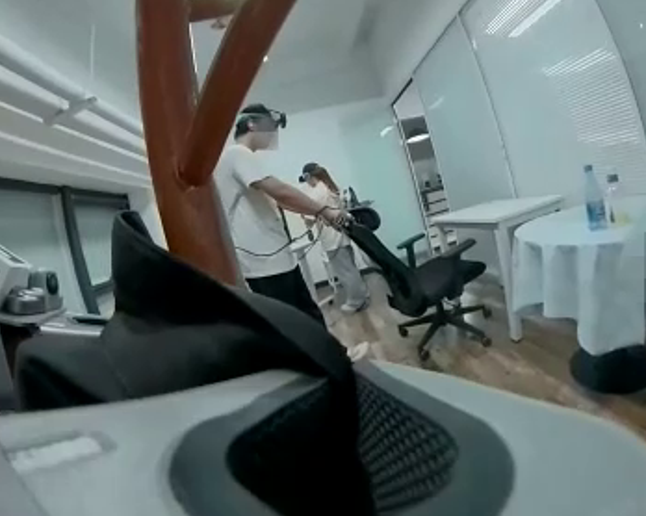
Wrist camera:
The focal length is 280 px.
distance camera to the pole at (169, 73): 0.12m.
depth offset the spot at pixel (502, 97) relative to the spot at pixel (542, 242): 0.84m.
the spot at pixel (452, 143) distance from viewpoint: 2.57m.
depth at the spot at pixel (466, 151): 2.37m.
closer one (the spot at pixel (355, 284), the spot at pixel (99, 112)): The spot at pixel (99, 112).
distance camera to the spot at pixel (439, 93): 2.46m.
